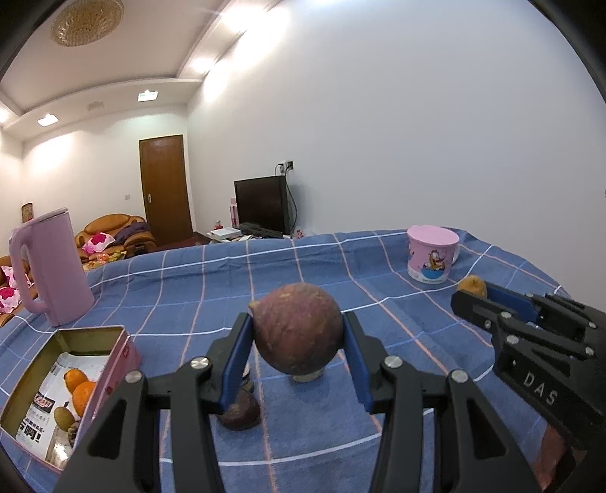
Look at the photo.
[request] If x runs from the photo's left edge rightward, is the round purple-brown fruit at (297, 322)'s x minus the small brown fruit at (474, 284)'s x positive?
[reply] No
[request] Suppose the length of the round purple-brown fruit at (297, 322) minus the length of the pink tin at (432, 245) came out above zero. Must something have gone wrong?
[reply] Yes
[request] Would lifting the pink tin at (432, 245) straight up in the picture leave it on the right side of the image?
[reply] Yes
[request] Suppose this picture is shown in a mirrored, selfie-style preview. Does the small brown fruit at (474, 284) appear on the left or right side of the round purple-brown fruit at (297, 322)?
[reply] Left
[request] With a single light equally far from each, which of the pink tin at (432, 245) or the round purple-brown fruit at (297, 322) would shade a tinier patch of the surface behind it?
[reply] The round purple-brown fruit
